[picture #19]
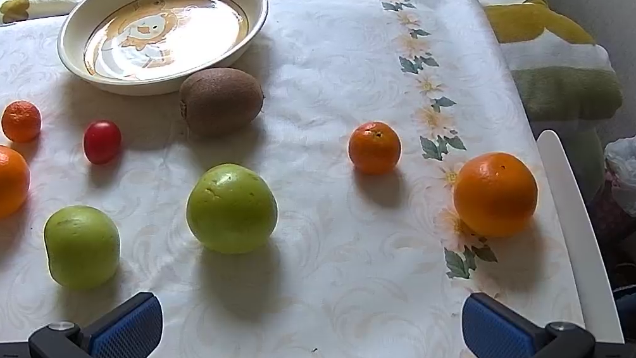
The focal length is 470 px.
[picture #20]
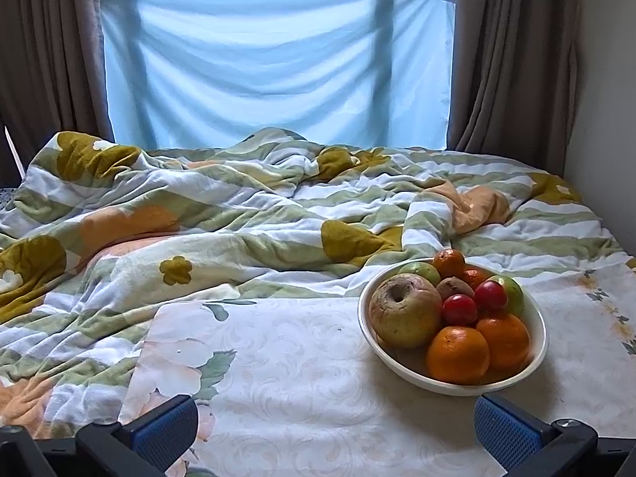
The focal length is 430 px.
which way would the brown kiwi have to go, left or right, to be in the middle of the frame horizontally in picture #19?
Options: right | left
right

